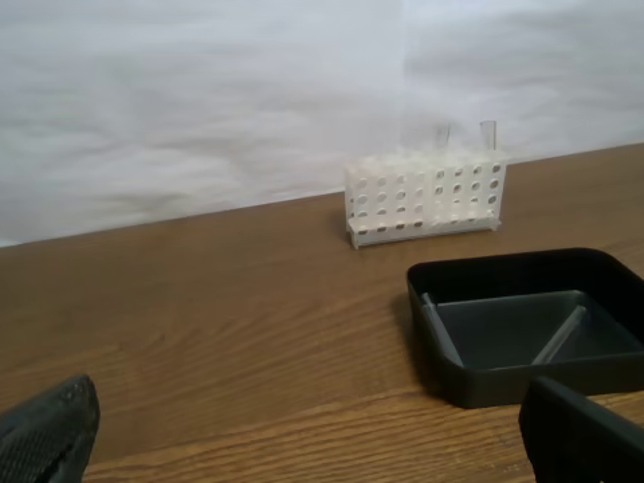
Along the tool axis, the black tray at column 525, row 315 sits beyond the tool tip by 251 millimetres.
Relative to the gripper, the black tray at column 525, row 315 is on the right.
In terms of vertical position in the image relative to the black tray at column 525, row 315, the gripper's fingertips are further down.
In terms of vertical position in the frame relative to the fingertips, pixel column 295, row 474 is further down.
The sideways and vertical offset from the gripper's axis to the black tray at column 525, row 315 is 187 millimetres right and 155 millimetres down.
